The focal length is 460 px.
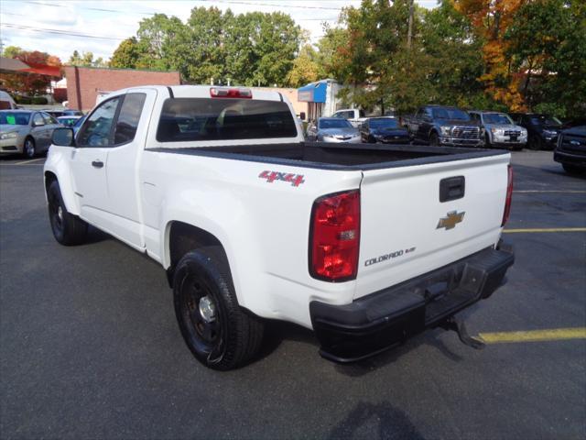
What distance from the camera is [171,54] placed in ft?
201

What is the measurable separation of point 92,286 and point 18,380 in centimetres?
165

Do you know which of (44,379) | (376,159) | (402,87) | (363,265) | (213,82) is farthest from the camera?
(213,82)

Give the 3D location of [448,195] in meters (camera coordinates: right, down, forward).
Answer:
(0.91, -0.14, 2.69)

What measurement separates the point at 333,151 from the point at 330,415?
2.73 m

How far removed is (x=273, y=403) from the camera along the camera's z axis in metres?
2.79

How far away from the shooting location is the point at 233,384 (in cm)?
297

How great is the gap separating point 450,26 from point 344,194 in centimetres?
3089

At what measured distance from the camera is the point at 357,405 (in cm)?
277

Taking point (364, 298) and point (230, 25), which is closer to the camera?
point (364, 298)

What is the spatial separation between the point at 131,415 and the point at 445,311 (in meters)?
1.94

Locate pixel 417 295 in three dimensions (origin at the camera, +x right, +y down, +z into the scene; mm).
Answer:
(681, 415, 2508)

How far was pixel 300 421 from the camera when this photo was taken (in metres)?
2.64

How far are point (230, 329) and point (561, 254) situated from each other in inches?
190

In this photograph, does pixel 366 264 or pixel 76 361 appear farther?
pixel 76 361

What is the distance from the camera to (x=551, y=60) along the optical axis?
79.0 feet

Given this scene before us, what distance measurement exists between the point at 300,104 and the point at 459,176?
52490 mm

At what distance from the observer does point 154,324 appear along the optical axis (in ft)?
12.3

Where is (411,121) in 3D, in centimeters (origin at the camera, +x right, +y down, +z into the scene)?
(545, -452, 2100)

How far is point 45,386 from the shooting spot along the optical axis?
2.91m

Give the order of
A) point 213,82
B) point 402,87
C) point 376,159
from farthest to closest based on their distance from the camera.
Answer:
point 213,82 → point 402,87 → point 376,159

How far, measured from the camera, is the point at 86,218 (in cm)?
487

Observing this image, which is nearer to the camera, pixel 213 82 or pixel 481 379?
pixel 481 379
